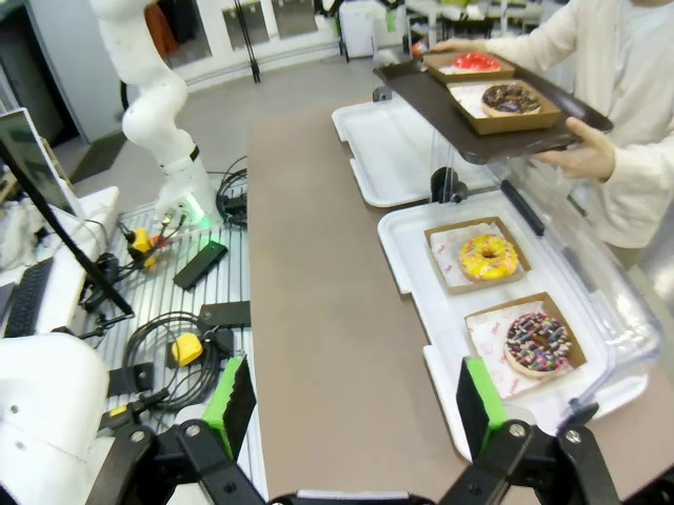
Q: The spot at (65,105) vs the spot at (191,297): how much deeper into the scene is the first? I need it in m.
A: About 2.66 m
Q: What's the distance to the spot at (480,319) from the camera position? I need it in m.
A: About 0.50 m
Q: Find the distance between the spot at (223,136) and the spot at (65,105). I need it in m.
A: About 2.65 m
Q: Checking: how far is the spot at (82,316) from my camera right now? I need it in m.
A: About 0.88 m
Q: So how far is the spot at (254,28) from the spot at (149,197)? I need it in m.
A: About 2.18 m
Q: i need the depth for the spot at (223,136)
I need it in m.
A: About 2.81 m
Q: Estimate the camera's range to the spot at (149,197). I need it in m.
A: About 2.52 m
Q: How far off is the spot at (254,28) from whoever took this picture? I need it in m.
A: About 3.38 m
